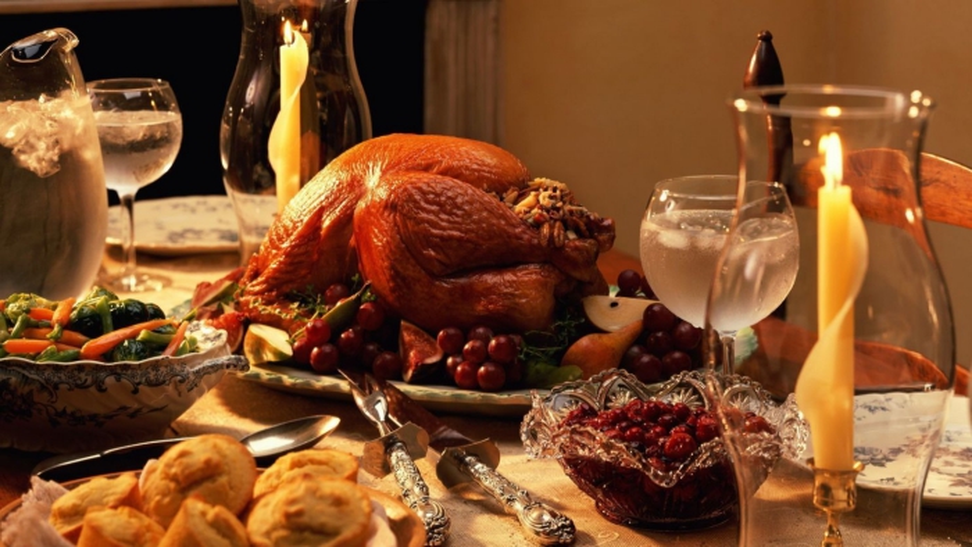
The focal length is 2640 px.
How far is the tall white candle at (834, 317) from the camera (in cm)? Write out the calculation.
Edges: (838, 134), (815, 468)
Real size ≈ 20.4 cm
Size in the image = √((838 − 815)² + (468 − 134)²) = 335 px
Distance = focal length × real size / size in the image = 2640 × 20.4 / 335 = 160.8 cm
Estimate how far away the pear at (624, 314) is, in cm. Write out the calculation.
Edges: (585, 297), (656, 302)
Real size ≈ 6.1 cm
Size in the image = √((656 − 585)² + (302 − 297)²) = 71 px
Distance = focal length × real size / size in the image = 2640 × 6.1 / 71 = 226.8 cm
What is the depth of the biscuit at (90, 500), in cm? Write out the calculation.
Edges: (52, 525), (138, 479)
Real size ≈ 6.5 cm
Size in the image = √((138 − 52)² + (525 − 479)²) = 98 px
Distance = focal length × real size / size in the image = 2640 × 6.5 / 98 = 175.1 cm
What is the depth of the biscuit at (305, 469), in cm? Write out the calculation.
Edges: (255, 481), (358, 463)
Real size ≈ 7.2 cm
Size in the image = √((358 − 255)² + (481 − 463)²) = 105 px
Distance = focal length × real size / size in the image = 2640 × 7.2 / 105 = 181.0 cm
